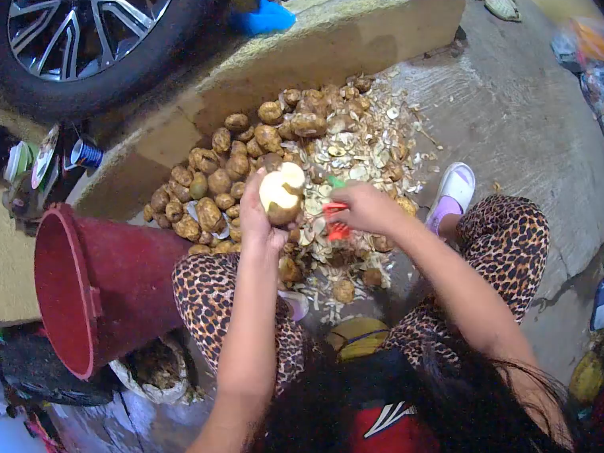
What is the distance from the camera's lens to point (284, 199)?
0.298 metres

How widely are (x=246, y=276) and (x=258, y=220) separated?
7.3 cm

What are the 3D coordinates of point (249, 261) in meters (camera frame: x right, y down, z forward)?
(-0.066, 0.044, 0.301)

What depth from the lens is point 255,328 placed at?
29.0 centimetres

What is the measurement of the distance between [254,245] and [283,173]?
99 millimetres

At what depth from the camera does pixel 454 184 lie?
60.6cm

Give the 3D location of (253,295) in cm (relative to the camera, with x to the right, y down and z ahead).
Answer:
(-6.1, 8.7, 29.5)

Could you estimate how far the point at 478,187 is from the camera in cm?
63.5

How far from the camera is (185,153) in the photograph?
0.745 meters

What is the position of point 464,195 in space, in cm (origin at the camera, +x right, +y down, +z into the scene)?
(47.4, -8.8, 59.7)

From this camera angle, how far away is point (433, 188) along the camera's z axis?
68.1cm

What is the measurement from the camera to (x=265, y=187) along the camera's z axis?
0.308m

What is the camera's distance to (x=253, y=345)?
284mm

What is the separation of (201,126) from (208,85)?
0.172 m

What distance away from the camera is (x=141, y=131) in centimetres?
53.8

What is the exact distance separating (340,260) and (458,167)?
45.7 centimetres
